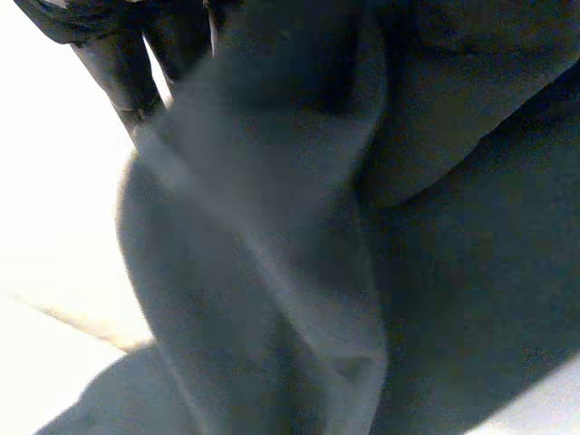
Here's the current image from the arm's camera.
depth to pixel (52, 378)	36 centimeters
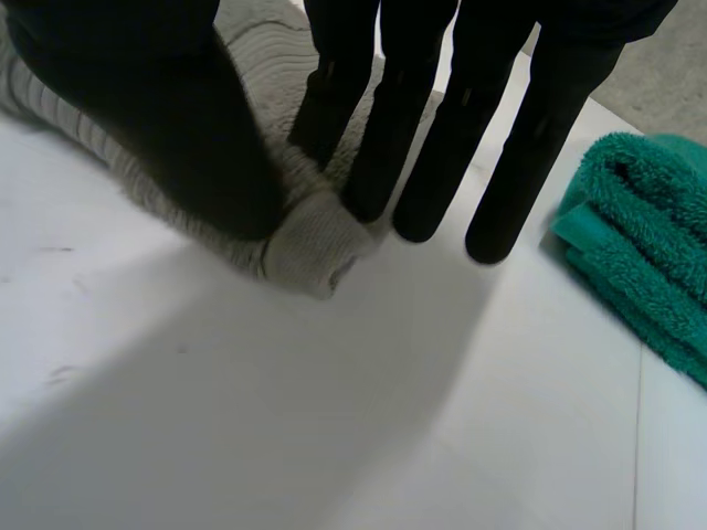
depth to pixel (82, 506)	8 centimeters
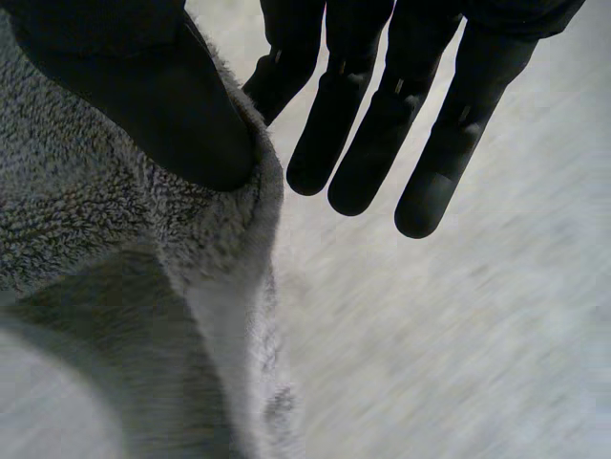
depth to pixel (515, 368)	61 centimeters
